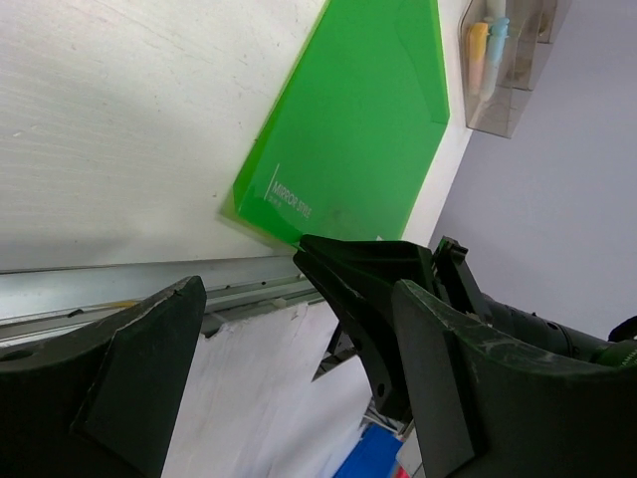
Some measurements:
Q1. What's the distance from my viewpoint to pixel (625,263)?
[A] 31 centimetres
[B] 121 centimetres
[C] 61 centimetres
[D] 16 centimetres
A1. [C]

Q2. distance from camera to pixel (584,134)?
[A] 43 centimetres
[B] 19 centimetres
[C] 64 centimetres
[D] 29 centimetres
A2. [C]

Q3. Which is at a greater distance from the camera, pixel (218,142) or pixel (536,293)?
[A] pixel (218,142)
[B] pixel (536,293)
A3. [B]

